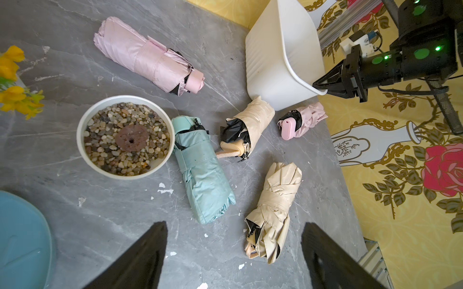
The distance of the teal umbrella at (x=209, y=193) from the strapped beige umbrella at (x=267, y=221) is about twelve centimetres.
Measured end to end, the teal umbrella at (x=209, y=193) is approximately sixteen centimetres.
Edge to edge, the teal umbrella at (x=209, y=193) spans six centimetres.
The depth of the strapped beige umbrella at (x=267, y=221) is twenty-nine centimetres.
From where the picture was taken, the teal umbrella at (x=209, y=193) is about twenty-four centimetres away.
